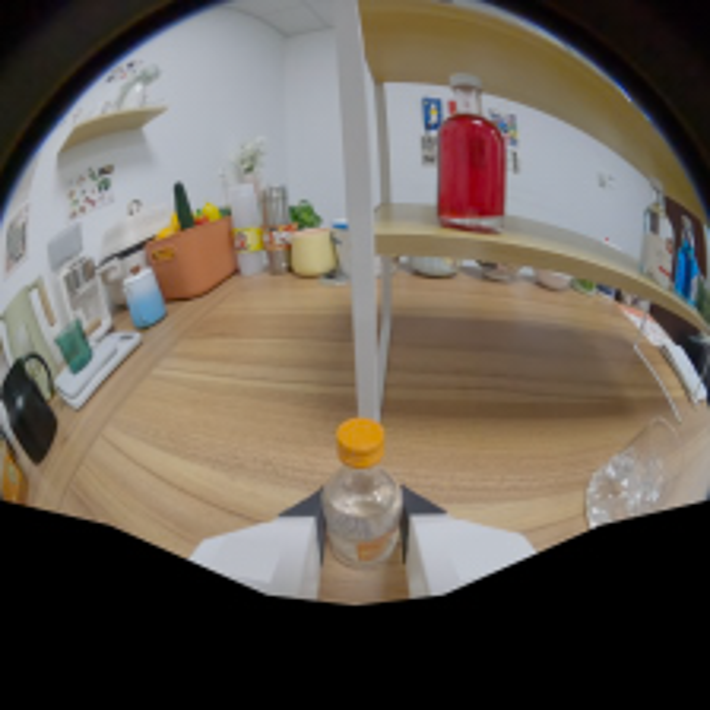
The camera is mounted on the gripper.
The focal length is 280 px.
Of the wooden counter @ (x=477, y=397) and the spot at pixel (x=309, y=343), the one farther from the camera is the spot at pixel (x=309, y=343).
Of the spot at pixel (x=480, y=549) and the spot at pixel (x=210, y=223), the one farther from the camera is the spot at pixel (x=210, y=223).
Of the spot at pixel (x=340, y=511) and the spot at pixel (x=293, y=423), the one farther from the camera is the spot at pixel (x=293, y=423).
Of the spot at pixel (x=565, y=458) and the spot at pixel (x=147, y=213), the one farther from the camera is the spot at pixel (x=147, y=213).
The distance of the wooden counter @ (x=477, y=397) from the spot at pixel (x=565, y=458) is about 10.9 centimetres.
